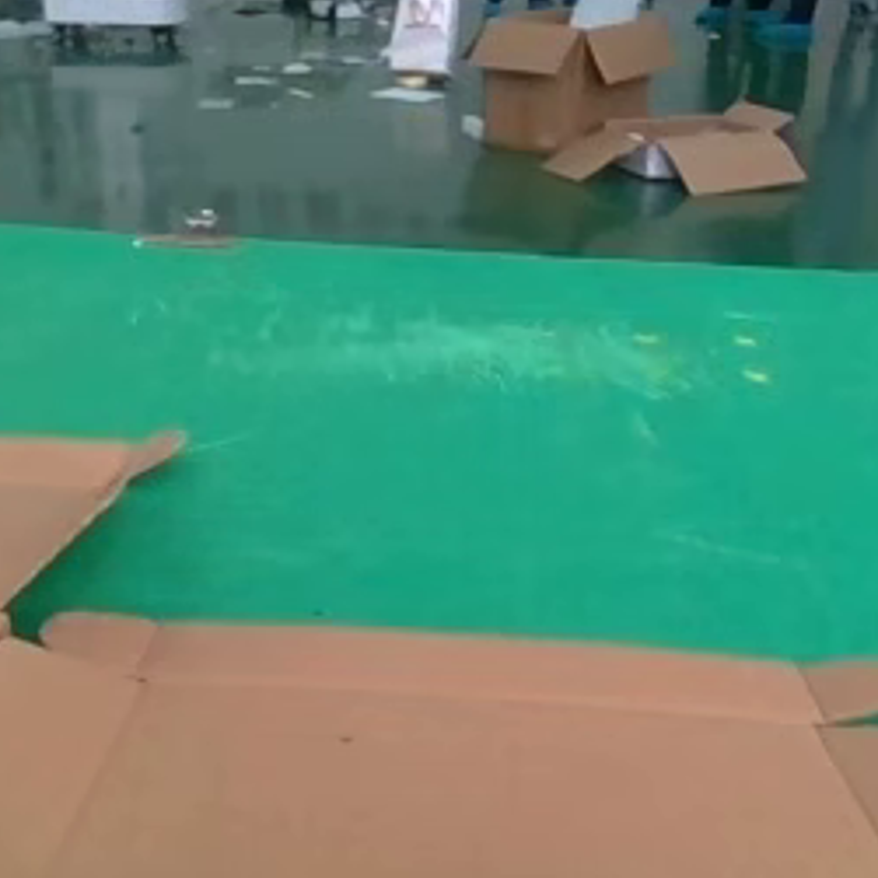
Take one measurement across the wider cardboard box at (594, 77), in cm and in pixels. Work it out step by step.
True size ≈ 51.2 cm
Edge pixels: (484, 88), (658, 71)
Size in the image = √((658 - 484)² + (88 - 71)²) = 175 px
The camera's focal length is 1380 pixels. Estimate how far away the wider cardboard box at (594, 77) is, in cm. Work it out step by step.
Depth = focal length × true size / size in the image = 1380 × 51.2 / 175 = 403.7 cm
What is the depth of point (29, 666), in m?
0.43
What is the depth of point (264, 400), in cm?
72.2
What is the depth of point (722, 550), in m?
0.58
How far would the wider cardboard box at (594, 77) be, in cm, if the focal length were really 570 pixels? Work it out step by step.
Depth = focal length × true size / size in the image = 570 × 51.2 / 175 = 166.8 cm
